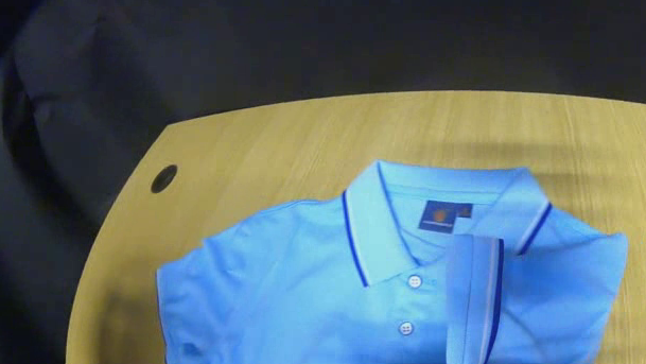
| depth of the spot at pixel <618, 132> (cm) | 24 |
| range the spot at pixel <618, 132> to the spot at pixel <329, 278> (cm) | 32 |
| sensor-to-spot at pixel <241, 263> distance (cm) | 30 |
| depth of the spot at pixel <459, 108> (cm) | 34 |
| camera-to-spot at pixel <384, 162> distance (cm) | 31 |
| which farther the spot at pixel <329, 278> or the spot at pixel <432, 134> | spot at pixel <432, 134> |
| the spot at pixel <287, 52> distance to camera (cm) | 38 |
